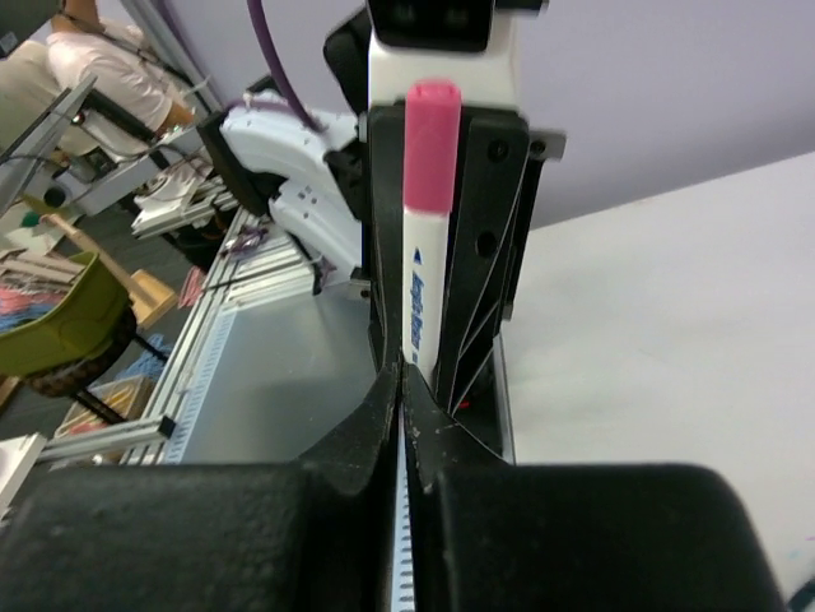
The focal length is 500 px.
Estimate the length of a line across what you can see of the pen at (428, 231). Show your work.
Physical span ≈ 1.2 cm
Edge pixels: (402, 229), (447, 233)
Span in the image = √((447 - 402)² + (233 - 229)²) = 45 px
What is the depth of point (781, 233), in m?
0.570
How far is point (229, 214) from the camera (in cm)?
126.4
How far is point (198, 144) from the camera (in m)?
0.695
